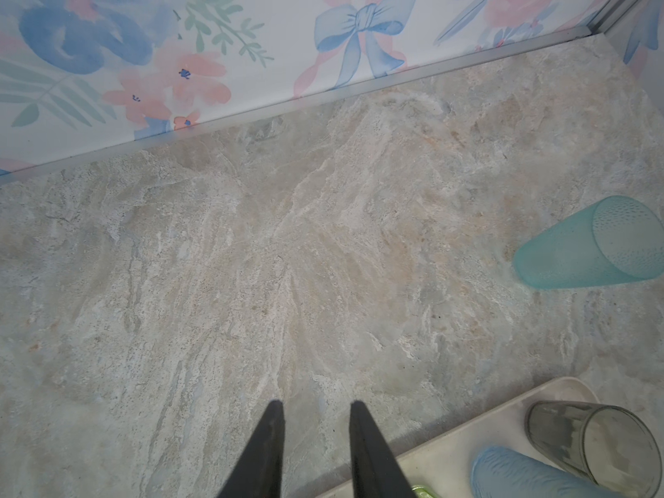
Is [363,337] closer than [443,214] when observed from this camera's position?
Yes

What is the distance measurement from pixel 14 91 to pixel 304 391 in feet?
1.41

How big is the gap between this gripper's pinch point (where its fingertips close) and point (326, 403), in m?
0.24

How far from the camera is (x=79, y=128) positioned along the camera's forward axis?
1.115ft

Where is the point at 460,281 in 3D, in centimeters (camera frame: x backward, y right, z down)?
(-37.3, 16.7, 4.0)

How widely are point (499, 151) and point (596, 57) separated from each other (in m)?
0.29

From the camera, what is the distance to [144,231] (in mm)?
337

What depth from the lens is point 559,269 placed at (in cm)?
32.3

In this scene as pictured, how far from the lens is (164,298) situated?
0.32 metres

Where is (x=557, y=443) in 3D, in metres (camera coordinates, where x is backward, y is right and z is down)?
(-0.285, 0.224, 0.181)

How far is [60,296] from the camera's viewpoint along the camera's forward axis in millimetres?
306

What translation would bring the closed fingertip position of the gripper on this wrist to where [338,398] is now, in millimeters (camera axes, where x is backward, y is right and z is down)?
(-220, 10, 107)

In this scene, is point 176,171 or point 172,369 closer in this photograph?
point 172,369

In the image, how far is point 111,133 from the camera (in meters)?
0.36

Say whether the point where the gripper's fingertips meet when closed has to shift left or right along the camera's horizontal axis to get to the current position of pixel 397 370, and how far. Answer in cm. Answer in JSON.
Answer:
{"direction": "right", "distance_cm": 8.1}

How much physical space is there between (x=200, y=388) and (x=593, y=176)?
2.031ft

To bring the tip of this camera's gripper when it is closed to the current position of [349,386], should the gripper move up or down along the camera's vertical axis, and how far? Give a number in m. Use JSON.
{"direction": "down", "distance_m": 0.097}

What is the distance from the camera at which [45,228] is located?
323mm

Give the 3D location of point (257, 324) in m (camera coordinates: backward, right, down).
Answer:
(-0.325, -0.089, 0.084)

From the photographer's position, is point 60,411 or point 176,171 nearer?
point 60,411

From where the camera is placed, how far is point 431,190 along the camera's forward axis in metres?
0.41

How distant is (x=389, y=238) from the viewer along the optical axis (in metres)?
0.38

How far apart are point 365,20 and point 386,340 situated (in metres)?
0.39

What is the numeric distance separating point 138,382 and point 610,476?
1.587 feet

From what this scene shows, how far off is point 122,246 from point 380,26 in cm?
43.7
